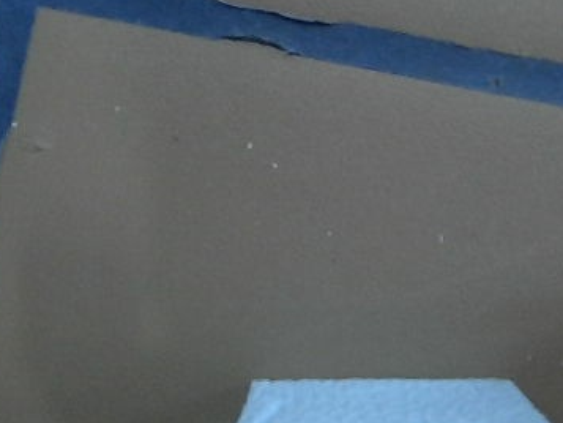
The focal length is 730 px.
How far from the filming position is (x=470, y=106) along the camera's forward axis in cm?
16.5

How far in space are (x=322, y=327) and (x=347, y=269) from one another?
1.5 centimetres

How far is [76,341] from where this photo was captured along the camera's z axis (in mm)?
173

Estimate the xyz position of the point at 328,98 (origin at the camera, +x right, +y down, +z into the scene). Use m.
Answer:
(0.011, -0.026, 0.167)

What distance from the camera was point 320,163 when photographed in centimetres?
16.8

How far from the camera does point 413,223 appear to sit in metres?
0.167

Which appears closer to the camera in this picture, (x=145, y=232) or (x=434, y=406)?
(x=434, y=406)

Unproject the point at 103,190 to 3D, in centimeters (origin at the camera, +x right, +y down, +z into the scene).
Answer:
(-4.1, -0.5, 17.1)

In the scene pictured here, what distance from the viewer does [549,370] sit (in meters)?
0.167

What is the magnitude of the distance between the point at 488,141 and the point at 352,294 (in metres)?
0.047

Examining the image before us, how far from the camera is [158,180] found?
170 millimetres

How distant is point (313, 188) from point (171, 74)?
4.2cm

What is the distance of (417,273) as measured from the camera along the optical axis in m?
0.168

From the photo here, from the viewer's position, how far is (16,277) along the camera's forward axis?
173mm

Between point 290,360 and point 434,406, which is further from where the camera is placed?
point 290,360

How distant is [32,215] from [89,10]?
0.049m

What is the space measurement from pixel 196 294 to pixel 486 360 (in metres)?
0.069

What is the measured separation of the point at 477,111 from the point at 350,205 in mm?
37

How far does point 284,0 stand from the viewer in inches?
6.55

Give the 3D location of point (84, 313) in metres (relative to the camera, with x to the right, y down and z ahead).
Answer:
(-0.045, 0.023, 0.172)
